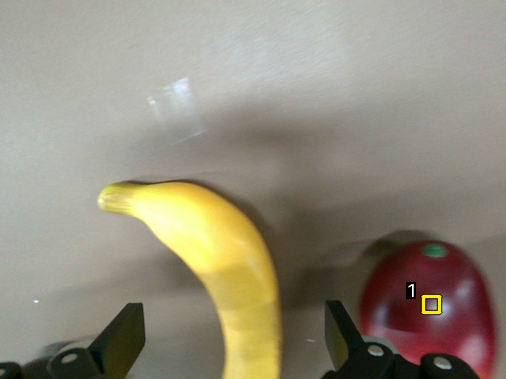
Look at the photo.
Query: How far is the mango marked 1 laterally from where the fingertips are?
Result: 3.5 inches right
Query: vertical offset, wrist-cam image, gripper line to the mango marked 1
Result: 0.6 inches up
